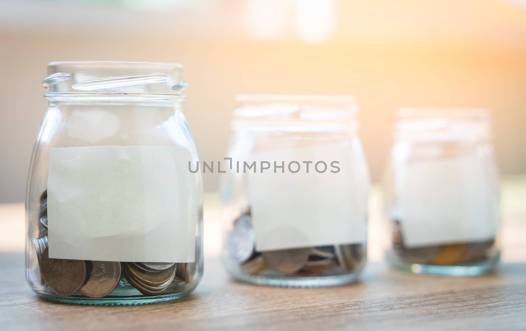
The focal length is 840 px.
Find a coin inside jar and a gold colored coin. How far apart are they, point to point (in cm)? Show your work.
Coin inside jar: at (151, 274), depth ≈ 39.7 cm
Gold colored coin: at (450, 254), depth ≈ 52.4 cm
Gap across the image ≈ 17.0 cm
Depth gap = 52.4 - 39.7 = 12.7 cm
Total distance = sqrt(gap across the image^2 + depth gap^2) = sqrt(17.0^2 + 12.7^2) = 21.2 cm
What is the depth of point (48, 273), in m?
0.398
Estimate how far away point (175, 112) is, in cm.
42.7
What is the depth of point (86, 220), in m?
0.392
